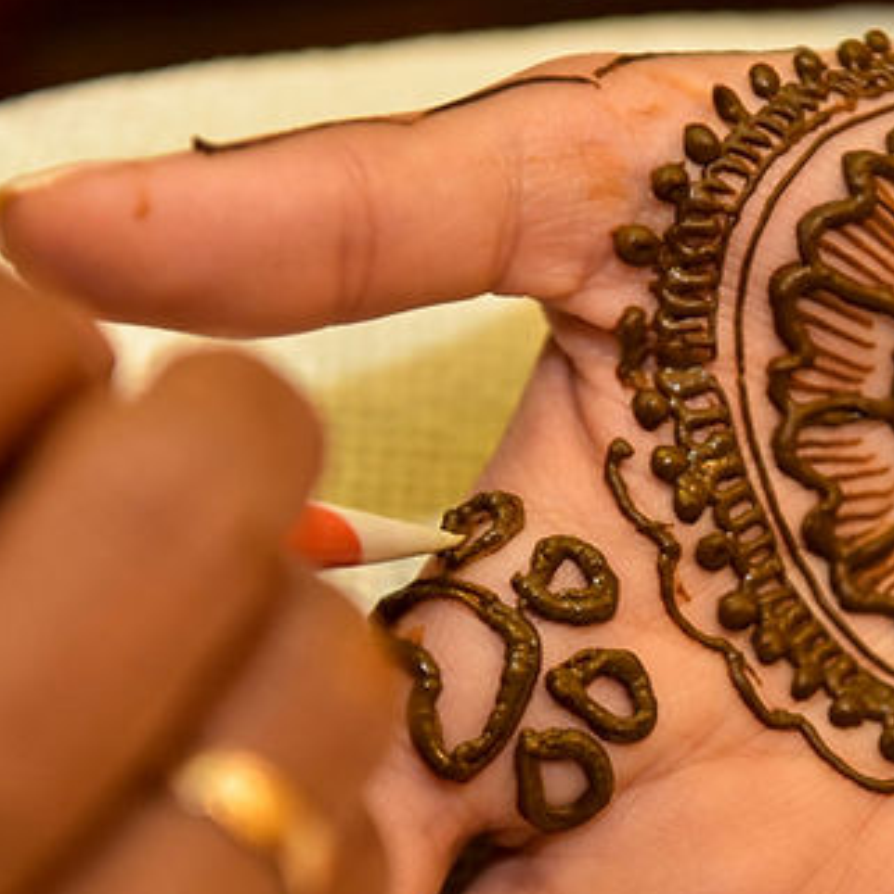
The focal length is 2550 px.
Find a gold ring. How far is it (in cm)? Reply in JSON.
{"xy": [260, 817], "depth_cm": 21.7}
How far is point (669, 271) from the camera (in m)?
0.286
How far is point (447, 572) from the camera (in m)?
0.280
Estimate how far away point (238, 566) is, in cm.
21.2
